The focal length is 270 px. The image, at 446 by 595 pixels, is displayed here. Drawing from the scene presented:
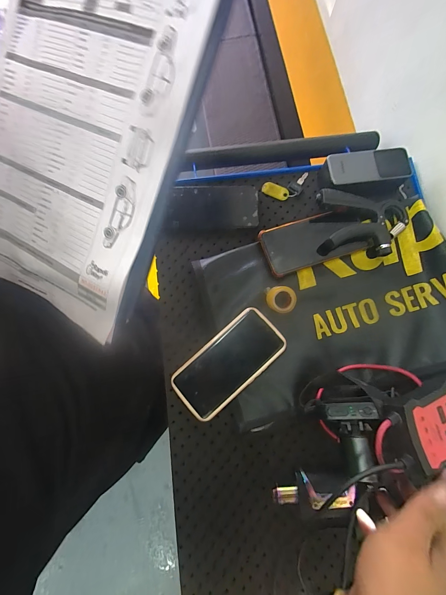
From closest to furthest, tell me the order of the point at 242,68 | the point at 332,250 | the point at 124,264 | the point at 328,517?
the point at 124,264 → the point at 328,517 → the point at 332,250 → the point at 242,68

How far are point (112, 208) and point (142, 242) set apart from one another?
40 millimetres

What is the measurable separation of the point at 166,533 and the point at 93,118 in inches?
60.73

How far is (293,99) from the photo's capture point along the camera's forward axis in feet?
3.37

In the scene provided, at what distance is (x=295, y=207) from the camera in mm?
471

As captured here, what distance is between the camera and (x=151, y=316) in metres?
0.43

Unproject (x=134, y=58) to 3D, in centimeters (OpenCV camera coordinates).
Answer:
(-7.1, -19.1, 21.7)

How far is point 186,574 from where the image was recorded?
361 millimetres

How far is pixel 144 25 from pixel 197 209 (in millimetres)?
257

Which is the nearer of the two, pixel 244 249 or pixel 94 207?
pixel 94 207

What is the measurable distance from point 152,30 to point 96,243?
0.17m

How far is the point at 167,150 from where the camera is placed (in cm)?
21.4

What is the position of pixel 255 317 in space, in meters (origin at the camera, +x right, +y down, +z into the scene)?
(0.049, 0.030, 0.407)

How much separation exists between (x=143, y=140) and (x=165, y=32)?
0.252ft

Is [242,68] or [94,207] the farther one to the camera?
[242,68]

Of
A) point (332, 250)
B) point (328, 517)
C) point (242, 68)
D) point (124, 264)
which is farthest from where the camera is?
point (242, 68)

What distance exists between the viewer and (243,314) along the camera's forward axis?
411mm

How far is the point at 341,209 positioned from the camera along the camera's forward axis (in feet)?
1.43

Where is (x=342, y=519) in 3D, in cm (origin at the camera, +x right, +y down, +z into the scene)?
(15.9, 29.6, 36.1)

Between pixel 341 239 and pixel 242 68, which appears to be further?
pixel 242 68

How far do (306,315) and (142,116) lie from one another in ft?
1.08

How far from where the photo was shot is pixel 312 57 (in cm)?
85.1

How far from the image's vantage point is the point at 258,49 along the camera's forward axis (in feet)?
3.82
